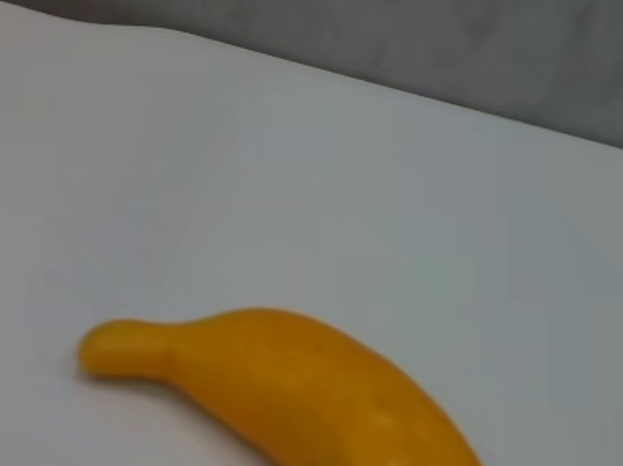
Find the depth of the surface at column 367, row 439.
0.252 meters, roughly.

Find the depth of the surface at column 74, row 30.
0.482 meters, roughly.

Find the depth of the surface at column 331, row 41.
0.503 meters, roughly.

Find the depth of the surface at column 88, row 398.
0.282 meters, roughly.

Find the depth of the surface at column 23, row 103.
0.415 meters, roughly.

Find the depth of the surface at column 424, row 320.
0.359 meters, roughly.

